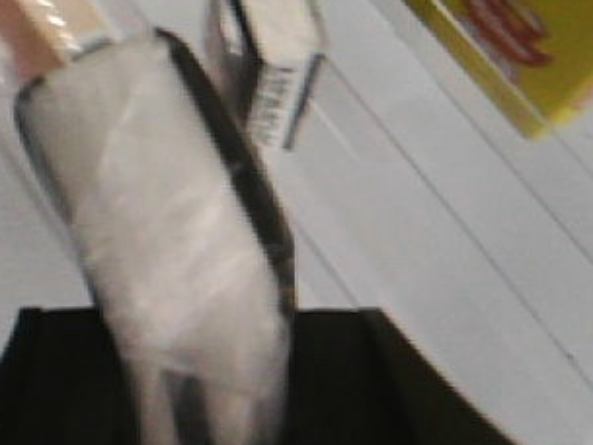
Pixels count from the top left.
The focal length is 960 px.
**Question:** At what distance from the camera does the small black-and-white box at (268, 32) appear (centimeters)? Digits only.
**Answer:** 30.8

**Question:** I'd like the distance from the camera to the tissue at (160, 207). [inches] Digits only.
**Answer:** 4.2

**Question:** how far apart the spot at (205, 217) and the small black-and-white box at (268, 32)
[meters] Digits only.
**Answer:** 0.209

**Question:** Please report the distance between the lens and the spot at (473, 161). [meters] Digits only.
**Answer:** 0.481

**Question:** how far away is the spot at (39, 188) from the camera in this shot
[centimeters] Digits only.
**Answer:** 42.7

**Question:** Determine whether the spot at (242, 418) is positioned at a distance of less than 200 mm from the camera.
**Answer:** yes

